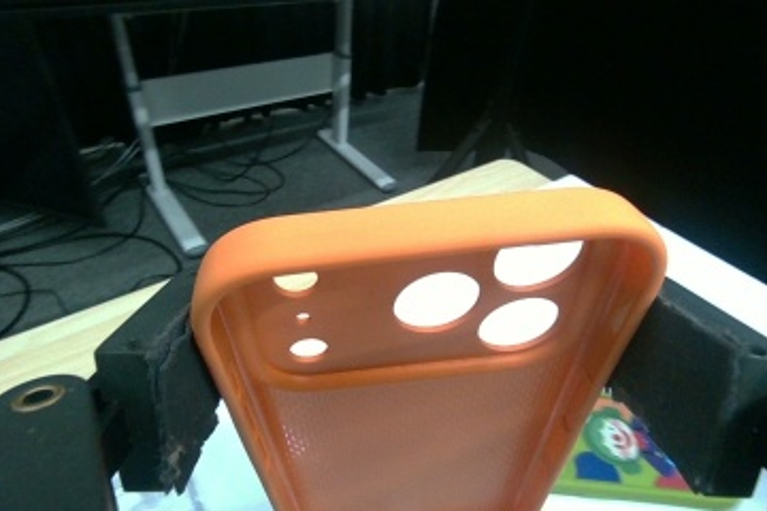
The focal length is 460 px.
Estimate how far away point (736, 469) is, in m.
0.07
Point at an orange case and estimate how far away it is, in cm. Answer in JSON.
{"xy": [416, 420], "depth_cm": 9.7}
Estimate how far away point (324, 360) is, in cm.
8.4
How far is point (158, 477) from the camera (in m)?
0.07
